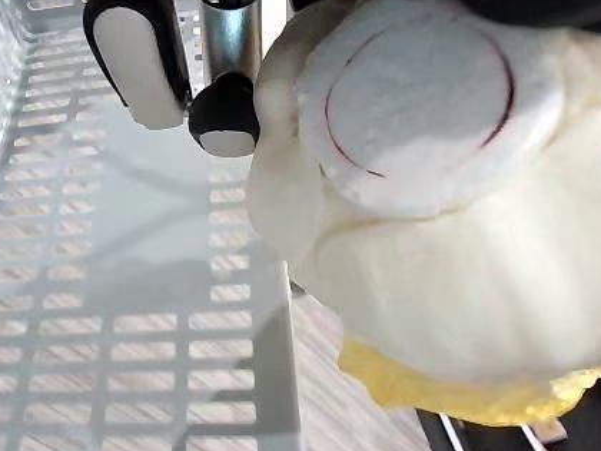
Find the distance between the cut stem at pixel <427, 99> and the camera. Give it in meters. 0.068 meters.
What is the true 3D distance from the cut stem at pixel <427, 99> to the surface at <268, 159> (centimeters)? 3.6 centimeters.
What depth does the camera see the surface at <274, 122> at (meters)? 0.088 meters.
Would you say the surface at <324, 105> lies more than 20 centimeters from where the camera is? No.
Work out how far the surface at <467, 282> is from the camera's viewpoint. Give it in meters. 0.069 meters.
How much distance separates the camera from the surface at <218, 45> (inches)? 4.4 inches.
